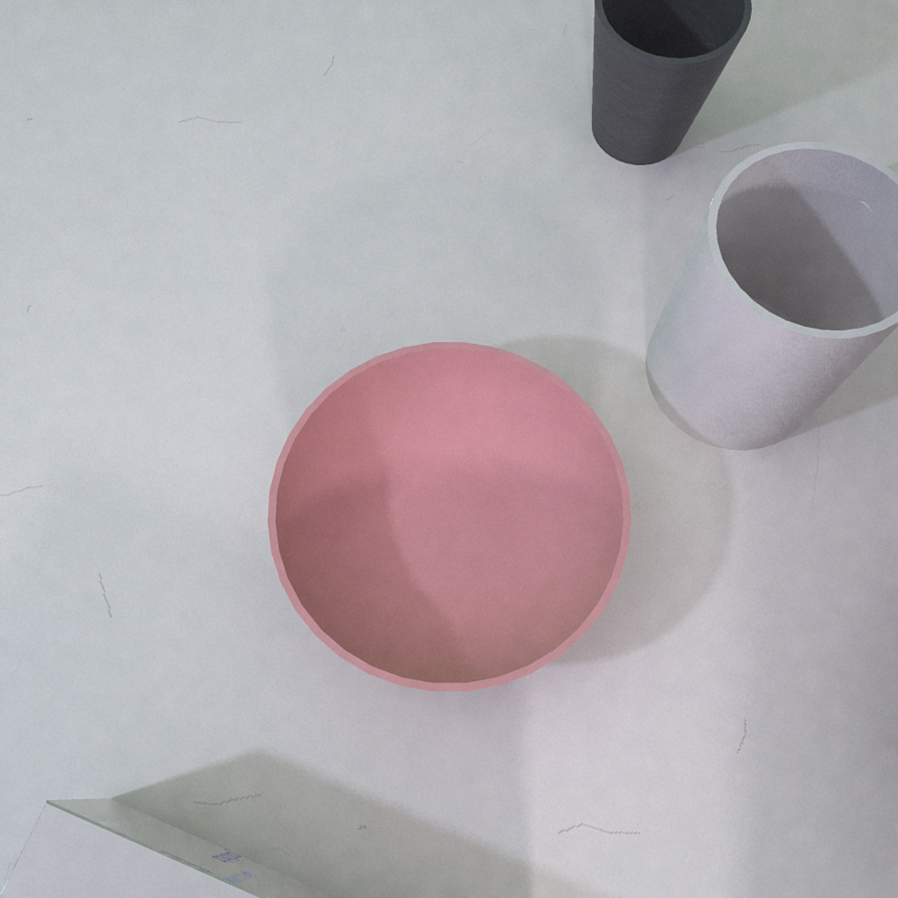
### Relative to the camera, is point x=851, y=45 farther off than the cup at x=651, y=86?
yep

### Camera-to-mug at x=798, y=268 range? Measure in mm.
406 mm

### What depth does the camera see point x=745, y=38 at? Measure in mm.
496 mm

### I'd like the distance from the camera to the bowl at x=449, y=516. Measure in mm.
405 mm

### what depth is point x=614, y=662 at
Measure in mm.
388 mm

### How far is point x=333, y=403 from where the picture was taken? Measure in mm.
386 mm

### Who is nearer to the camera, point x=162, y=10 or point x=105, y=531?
point x=105, y=531

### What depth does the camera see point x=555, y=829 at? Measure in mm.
366 mm

